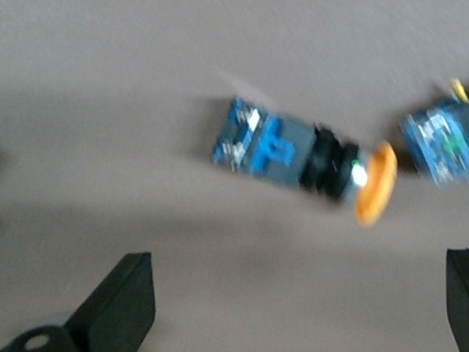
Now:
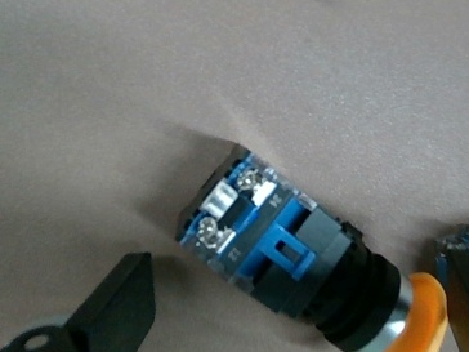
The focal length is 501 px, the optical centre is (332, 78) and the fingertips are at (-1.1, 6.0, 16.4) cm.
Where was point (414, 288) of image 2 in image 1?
[373, 154]
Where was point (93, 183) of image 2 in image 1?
[161, 148]
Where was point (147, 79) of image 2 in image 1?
[171, 74]
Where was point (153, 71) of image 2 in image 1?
[173, 68]
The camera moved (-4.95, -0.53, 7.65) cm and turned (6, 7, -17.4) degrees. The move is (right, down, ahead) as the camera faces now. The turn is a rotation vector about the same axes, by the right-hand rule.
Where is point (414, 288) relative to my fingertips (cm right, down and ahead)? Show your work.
Match in image 1: (373, 154)
Lens distortion: small
Corrected for the turn = (373, 154) rotated by (-6, -7, 17.4) degrees = (280, 208)
Disparity in x = 280 - 414 = -134 px
Pixels from centre = 280 - 332 = -52 px
Depth = (focal length * move right - pixels from centre * move ahead) / disparity = (501 * (-4.95) - (-52) * 7.65) / (-134) = (-2479.95 - (-397.8)) / (-134) = -2082.15 / (-134) = 15.5 cm
Right of the camera = (x - centre x) * depth / focal length = (414 - 332) * 15.5 / 501 = 2.5 cm
Down from the camera = (y - centre y) * depth / focal length = (288 - 78) * 15.5 / 501 = 6.5 cm
From the fingertips = (right, down, depth) - fingertips = (2.5, 6.5, 15.5) - (-1.1, 6.0, 16.4) = (3.6, 0.5, -0.9) cm
Between the fingers? maybe
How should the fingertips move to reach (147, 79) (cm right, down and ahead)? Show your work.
Match in image 1: (171, 74)
Lens distortion: small
Corrected for the turn = (171, 74) rotated by (-6, -7, 17.4) degrees = (102, 67)
Disparity in x = 102 - 147 = -45 px
Pixels from centre = 102 - 332 = -230 px
Depth = (focal length * move right - pixels from centre * move ahead) / disparity = (501 * (-4.95) - (-230) * 7.65) / (-45) = (-2479.95 - (-1759.5)) / (-45) = -720.45 / (-45) = 16.0 cm
Right of the camera = (x - centre x) * depth / focal length = (147 - 332) * 16.0 / 501 = -5.9 cm
Down from the camera = (y - centre y) * depth / focal length = (79 - 78) * 16.0 / 501 = 0.0 cm
From the fingertips = (right, down, depth) - fingertips = (-5.9, 0.0, 16.0) - (-1.1, 6.0, 16.4) = (-4.8, -6.0, -0.4) cm
Between the fingers? no
